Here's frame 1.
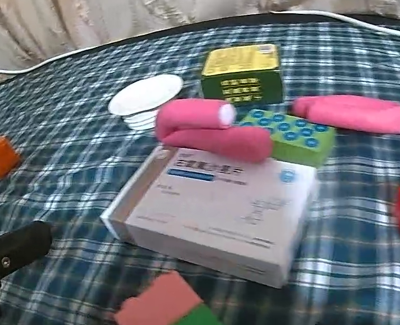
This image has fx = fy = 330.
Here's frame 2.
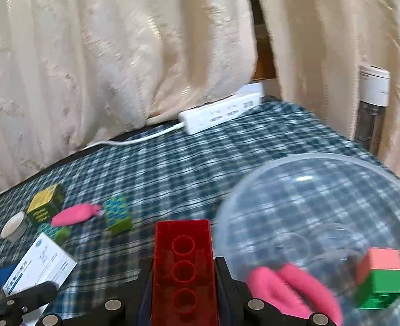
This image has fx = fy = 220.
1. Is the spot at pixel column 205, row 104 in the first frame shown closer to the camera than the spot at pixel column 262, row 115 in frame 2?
Yes.
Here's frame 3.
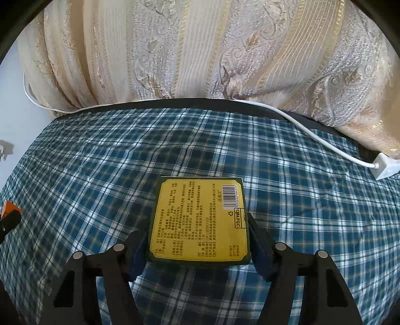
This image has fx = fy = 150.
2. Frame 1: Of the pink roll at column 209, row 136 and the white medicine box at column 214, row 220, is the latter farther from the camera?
No.
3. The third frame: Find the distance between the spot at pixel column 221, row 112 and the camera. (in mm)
242
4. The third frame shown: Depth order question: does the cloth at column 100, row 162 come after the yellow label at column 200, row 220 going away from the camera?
Yes.
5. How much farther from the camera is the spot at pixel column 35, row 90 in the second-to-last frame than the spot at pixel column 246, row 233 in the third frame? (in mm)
317
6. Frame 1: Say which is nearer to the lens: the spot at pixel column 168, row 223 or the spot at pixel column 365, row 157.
spot at pixel column 168, row 223
